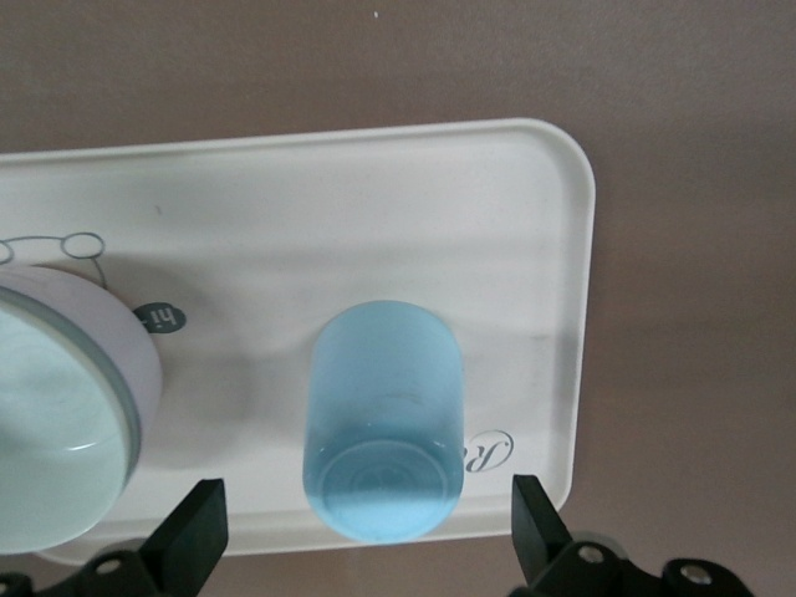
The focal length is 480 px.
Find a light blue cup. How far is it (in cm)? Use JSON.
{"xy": [384, 434], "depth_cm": 15.8}
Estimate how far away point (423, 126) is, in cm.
19.6
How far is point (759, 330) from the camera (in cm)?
24.1
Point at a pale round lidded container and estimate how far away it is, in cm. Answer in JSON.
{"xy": [56, 417], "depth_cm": 22.7}
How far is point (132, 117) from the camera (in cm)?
19.5
